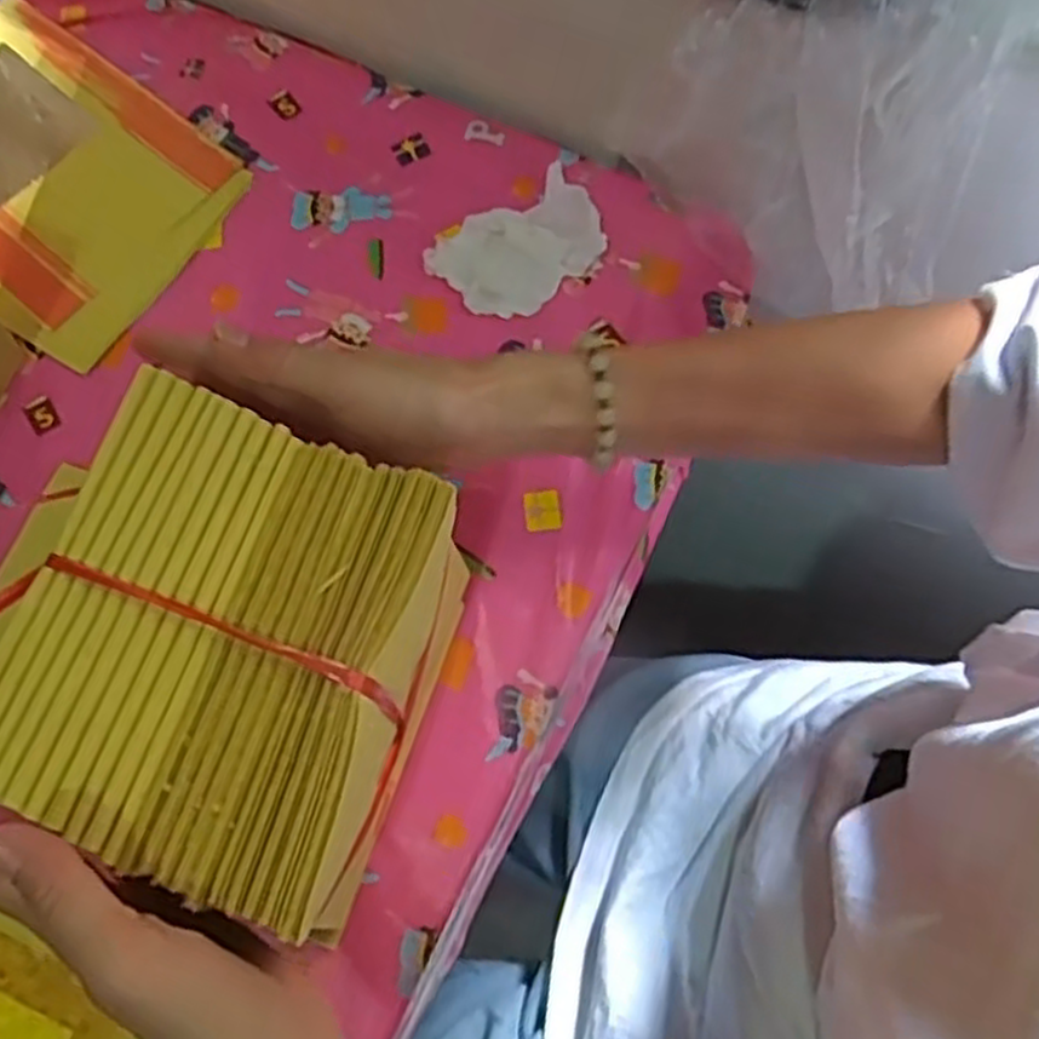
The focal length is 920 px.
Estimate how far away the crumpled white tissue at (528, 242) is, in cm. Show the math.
Edges: (447, 286), (587, 191)
Physical size ~ 9.6 cm
Apparent size = sqrt((587 - 447)**2 + (286 - 191)**2) = 169 px
Depth = focal length * physical size / apparent size = 920 * 9.6 / 169 = 52.3 cm
